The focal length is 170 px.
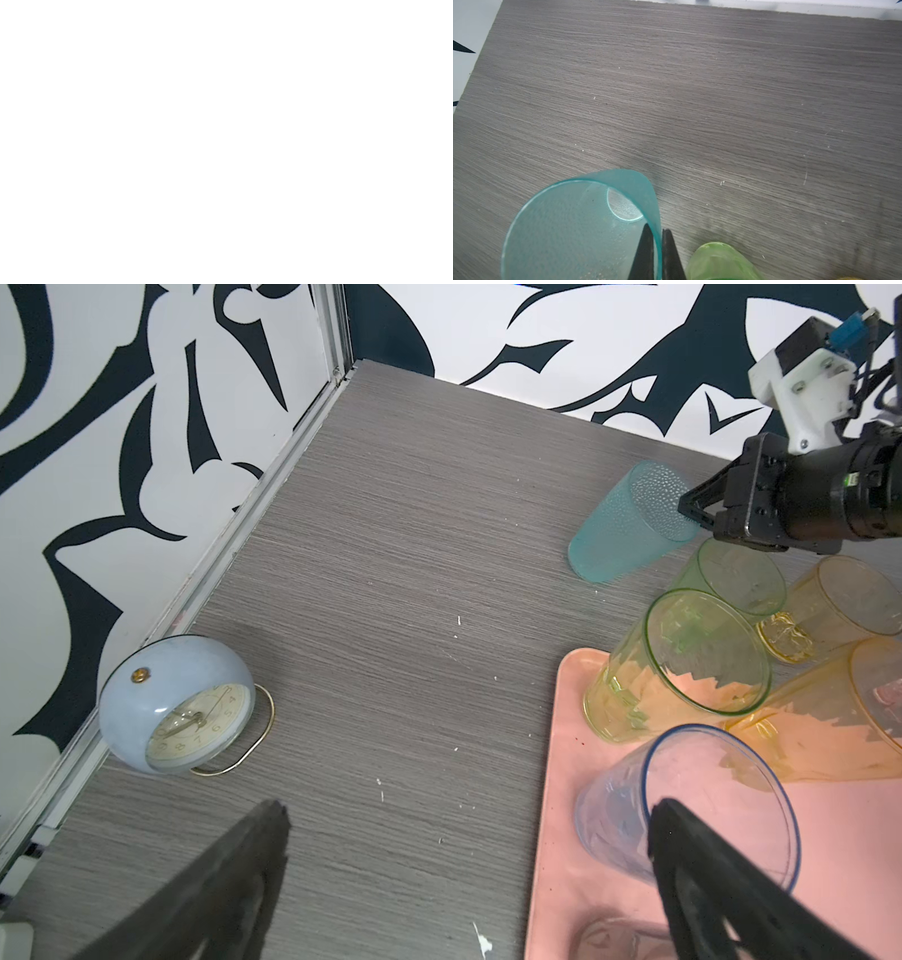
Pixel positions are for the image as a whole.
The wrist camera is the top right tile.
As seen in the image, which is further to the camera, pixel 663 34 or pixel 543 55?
pixel 543 55

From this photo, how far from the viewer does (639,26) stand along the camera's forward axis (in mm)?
252

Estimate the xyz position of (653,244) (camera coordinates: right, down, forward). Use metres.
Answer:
(-0.012, 0.050, 0.083)

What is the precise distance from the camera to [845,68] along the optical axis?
202mm

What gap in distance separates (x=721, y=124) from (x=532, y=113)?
28.6 centimetres

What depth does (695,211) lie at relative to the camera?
7.30 inches

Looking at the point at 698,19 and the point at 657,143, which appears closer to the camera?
the point at 657,143

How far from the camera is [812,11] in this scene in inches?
8.83

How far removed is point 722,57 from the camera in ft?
0.732

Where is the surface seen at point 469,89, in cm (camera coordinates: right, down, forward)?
(-38.5, -8.9, 27.4)

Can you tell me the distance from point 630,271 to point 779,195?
16.9cm

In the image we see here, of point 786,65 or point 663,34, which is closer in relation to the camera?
point 786,65

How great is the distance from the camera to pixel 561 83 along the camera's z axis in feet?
0.815

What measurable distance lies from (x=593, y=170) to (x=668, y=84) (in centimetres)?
14.8

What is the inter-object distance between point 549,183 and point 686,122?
20.3cm

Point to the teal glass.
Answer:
(571, 237)

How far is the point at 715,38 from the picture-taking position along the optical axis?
23.1cm

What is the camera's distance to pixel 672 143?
0.205m
